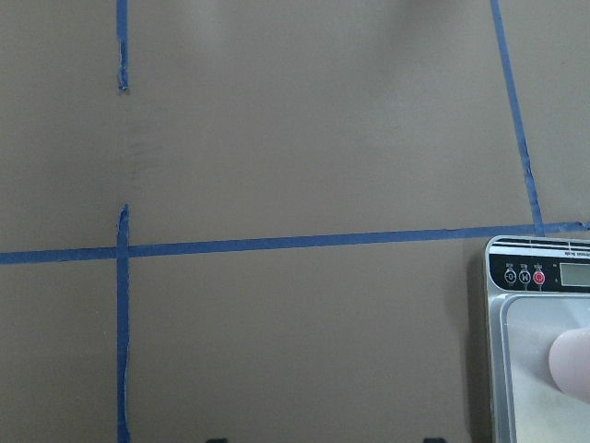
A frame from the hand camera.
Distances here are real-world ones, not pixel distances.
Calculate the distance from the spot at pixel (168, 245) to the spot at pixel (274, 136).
14.1 centimetres or so.
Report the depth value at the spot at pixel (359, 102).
Around 43.1 centimetres.
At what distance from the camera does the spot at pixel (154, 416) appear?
The camera is 34.7 centimetres from the spot at pixel (154, 416).
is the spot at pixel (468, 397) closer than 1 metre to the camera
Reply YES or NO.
YES
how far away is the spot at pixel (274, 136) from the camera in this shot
The spot at pixel (274, 136) sits about 41.0 centimetres away.
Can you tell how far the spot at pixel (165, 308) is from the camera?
It's about 36.5 centimetres away.
